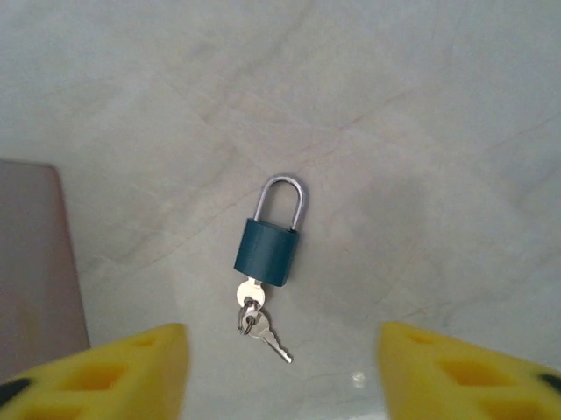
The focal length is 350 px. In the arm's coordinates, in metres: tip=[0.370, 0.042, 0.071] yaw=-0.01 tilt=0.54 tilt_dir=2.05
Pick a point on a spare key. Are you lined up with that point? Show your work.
Spare key: at (272, 341)
Where the gripper would land: (320, 289)
Offset right in the image: about -0.023 m
Offset up in the image: about -0.025 m
Image right, in the arm's axes = (cos(yaw), sin(yaw)) = (cos(-0.01), sin(-0.01)) = (1.000, -0.010)
Image up, in the arm's axes = (-sin(yaw), cos(yaw)) = (0.010, 1.000)
Move = offset right * image right + offset up * image up = -0.023 * (1.000, -0.010) + (-0.025) * (0.010, 1.000) = (-0.023, -0.025) m
Goal = tip + move = (0.370, 0.042) + (-0.023, -0.025) = (0.347, 0.017) m
Length of the move = sqrt((-0.023)^2 + (-0.025)^2) = 0.034 m
Lined up (within 0.02 m)? 0.034 >= 0.02, so no
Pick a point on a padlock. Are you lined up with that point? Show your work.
Padlock: at (266, 252)
Where the gripper would land: (320, 289)
Offset right in the image: about -0.020 m
Offset up in the image: about 0.018 m
Image right, in the arm's axes = (cos(yaw), sin(yaw)) = (cos(-0.01), sin(-0.01)) = (1.000, -0.010)
Image up, in the arm's axes = (-sin(yaw), cos(yaw)) = (0.010, 1.000)
Move = offset right * image right + offset up * image up = -0.020 * (1.000, -0.010) + 0.018 * (0.010, 1.000) = (-0.020, 0.018) m
Goal = tip + move = (0.370, 0.042) + (-0.020, 0.018) = (0.350, 0.060) m
Length of the move = sqrt((-0.020)^2 + 0.018^2) = 0.027 m
Lined up (within 0.02 m)? 0.027 >= 0.02, so no
